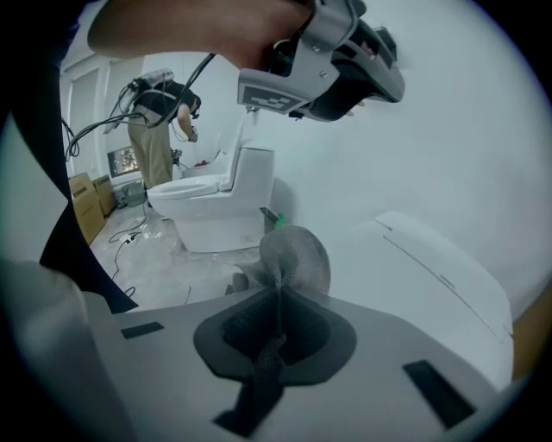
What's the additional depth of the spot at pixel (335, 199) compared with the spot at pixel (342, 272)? 43.9 cm
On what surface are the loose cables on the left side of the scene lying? A pale, shiny floor
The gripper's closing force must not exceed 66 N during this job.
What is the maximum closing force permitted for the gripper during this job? The maximum permitted closing force is 66 N.
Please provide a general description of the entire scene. The wide-angle view shows a white-walled room in which a toilet stands on a pale floor, with a person in a dark top and tan trousers behind it. Part of a gripper occupies the foreground, and an arm with a mechanical device attached extends across the top. Cardboard boxes and cables are visible on the left.
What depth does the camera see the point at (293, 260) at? 12.0 cm
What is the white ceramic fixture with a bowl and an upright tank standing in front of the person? Toilet
